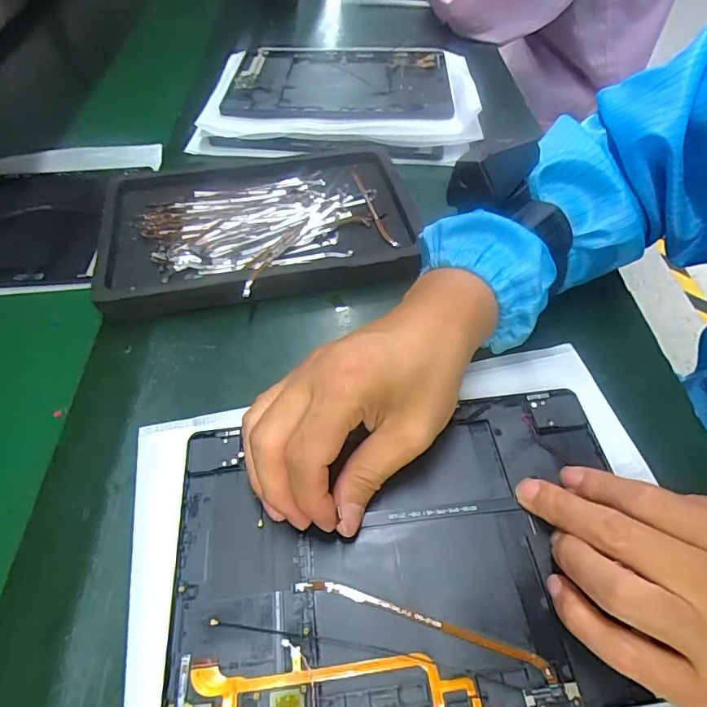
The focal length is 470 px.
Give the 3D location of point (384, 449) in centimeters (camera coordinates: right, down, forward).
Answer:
(1.6, 4.9, 23.8)

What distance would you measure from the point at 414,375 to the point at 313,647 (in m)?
0.135

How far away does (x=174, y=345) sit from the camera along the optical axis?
320 millimetres

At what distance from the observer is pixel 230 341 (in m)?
0.325

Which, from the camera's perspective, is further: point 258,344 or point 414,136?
point 414,136

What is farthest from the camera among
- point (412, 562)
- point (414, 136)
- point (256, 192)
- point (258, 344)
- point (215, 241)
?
point (414, 136)

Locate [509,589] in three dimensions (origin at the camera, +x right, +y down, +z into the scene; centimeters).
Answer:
(7.6, 11.5, 22.9)

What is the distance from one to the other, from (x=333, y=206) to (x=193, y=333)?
0.152m

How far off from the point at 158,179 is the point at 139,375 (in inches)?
7.44

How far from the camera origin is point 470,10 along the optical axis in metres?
0.608

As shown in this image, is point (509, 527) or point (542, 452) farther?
point (542, 452)

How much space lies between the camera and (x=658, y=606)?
0.184 metres

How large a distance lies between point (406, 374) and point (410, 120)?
0.340 m

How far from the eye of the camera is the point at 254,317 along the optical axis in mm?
338

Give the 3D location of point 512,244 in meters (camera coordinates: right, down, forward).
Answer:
(0.093, -0.063, 0.272)

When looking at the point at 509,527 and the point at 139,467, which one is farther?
the point at 139,467

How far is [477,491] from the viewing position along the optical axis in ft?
0.842

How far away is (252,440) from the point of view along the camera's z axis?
22.6 centimetres

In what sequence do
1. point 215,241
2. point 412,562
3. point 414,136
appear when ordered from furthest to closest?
1. point 414,136
2. point 215,241
3. point 412,562

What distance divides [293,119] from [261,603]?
42.6cm

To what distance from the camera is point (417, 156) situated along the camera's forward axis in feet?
1.490

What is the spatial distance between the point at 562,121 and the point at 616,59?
581mm

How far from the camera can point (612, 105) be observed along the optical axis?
0.318 metres
